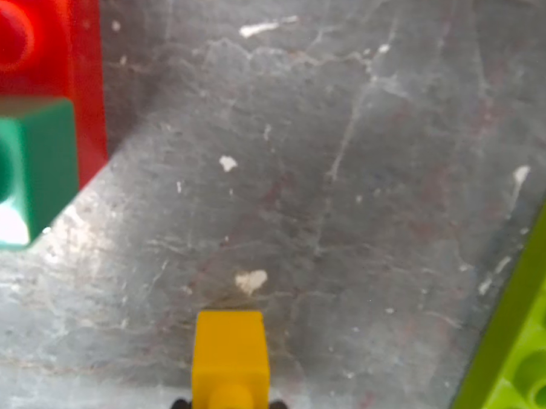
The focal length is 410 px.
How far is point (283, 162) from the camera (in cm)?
8.9
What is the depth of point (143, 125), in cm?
8.5
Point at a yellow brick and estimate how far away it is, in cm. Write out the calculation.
Pixel: (230, 356)
Endpoints: (192, 408), (268, 408)
Span in the image = 268 - 192 = 76 px
Real span: about 1.5 cm
Distance from the camera = focal length * real span / span in the image = 410 * 1.5 / 76 = 8.1 cm
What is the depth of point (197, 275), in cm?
9.6
